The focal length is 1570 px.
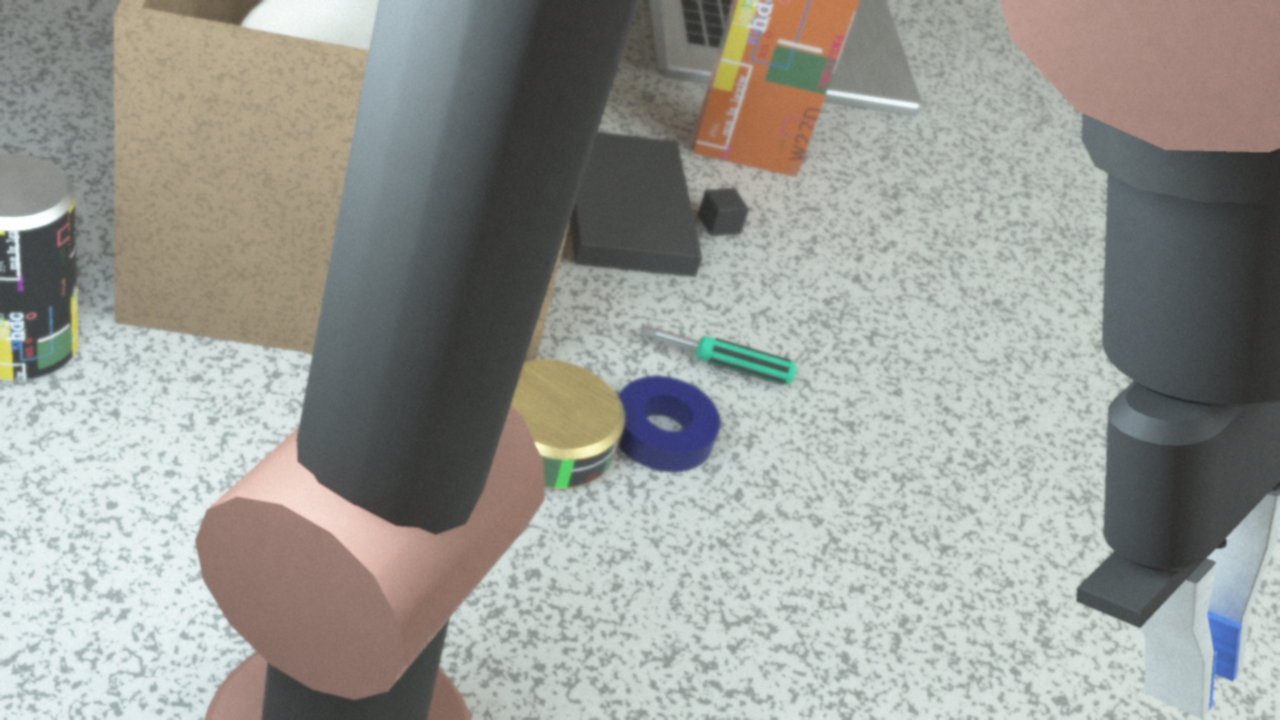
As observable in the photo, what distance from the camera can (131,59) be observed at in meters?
0.846

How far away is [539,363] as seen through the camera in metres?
0.978

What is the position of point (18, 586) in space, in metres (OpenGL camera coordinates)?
(-0.323, -0.118, -0.817)

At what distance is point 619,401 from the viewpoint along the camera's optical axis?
3.188 feet

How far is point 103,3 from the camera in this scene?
1.222 m

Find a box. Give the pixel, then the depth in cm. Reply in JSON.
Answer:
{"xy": [635, 208], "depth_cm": 114.4}

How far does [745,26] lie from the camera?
3.841 ft

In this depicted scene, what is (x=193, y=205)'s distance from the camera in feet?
2.990

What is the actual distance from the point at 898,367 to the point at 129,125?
0.540 metres

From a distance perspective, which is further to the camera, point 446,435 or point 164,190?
point 164,190

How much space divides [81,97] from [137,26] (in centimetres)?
32.7

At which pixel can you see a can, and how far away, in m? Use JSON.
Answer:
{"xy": [569, 420], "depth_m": 0.947}

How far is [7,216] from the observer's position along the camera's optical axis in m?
0.841

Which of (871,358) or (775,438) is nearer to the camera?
(775,438)

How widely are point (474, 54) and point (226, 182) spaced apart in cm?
48.7

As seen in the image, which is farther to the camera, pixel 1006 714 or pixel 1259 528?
pixel 1006 714

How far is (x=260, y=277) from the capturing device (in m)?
0.948

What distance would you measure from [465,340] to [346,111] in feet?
1.232

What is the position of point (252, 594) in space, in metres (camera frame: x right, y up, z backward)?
(-0.154, -0.093, -0.625)
